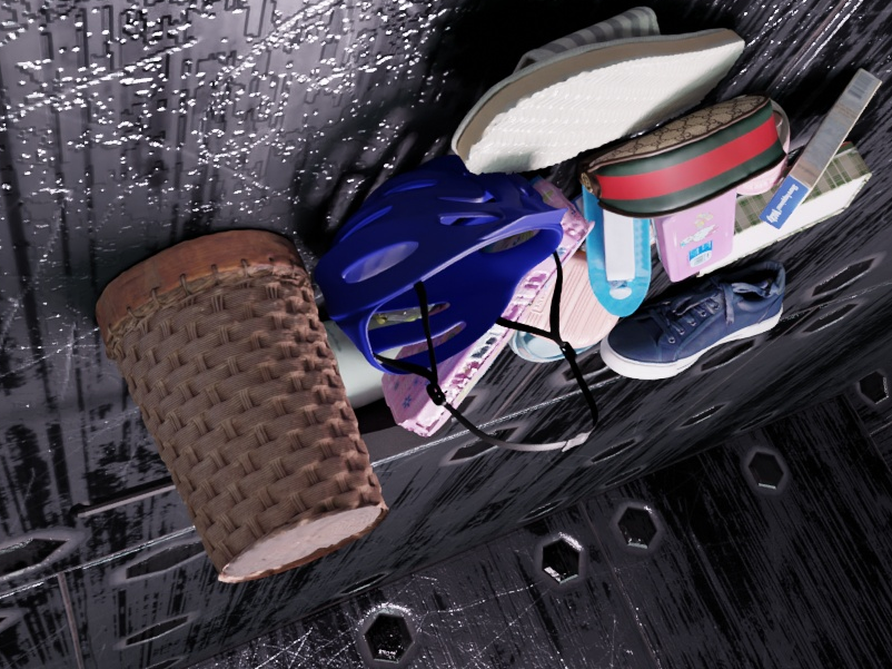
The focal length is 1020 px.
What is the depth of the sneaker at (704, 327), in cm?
134.4
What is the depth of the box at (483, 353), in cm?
85.0
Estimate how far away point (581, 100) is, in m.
0.67
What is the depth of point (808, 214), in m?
1.12
